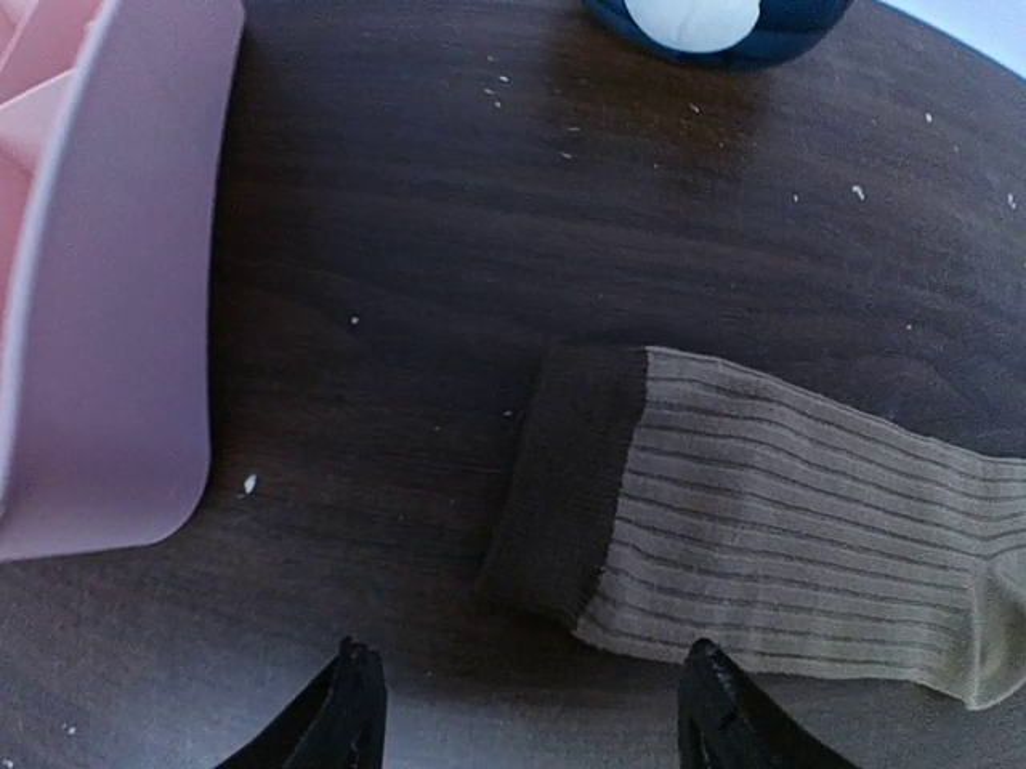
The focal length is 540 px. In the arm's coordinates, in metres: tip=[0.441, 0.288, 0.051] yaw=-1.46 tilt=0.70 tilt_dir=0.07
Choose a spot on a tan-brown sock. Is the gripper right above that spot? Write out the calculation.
Tan-brown sock: pixel (786, 529)
Where the gripper would land: (523, 637)
Gap right in the picture ~ 0.075 m
Gap up in the picture ~ 0.024 m
Picture right, in the arm's axes = (cos(yaw), sin(yaw)) = (cos(-1.46), sin(-1.46)) = (0.111, -0.994)
Picture up, in the arm's axes = (-sin(yaw), cos(yaw)) = (0.994, 0.111)
Move = gap right * picture right + gap up * picture up = 0.075 * (0.111, -0.994) + 0.024 * (0.994, 0.111) = (0.032, -0.072) m
Target = tip + move = (0.441, 0.288) + (0.032, -0.072) = (0.473, 0.216) m
Length of the move = sqrt(0.032**2 + (-0.072)**2) = 0.079 m
Lined up (within 0.02 m)? 0.079 >= 0.02, so no
